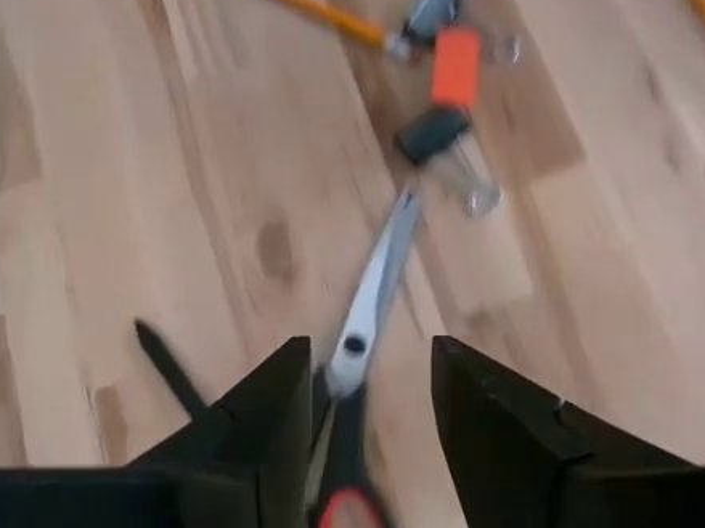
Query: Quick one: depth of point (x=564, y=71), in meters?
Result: 0.252 m
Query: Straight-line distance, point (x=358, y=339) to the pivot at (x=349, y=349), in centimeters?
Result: 0.6 cm
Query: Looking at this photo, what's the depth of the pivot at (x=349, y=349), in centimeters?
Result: 24.1 cm
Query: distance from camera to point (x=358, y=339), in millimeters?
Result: 240 mm
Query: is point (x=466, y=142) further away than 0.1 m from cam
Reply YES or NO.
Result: YES
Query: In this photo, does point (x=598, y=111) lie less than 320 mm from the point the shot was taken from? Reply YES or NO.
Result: YES
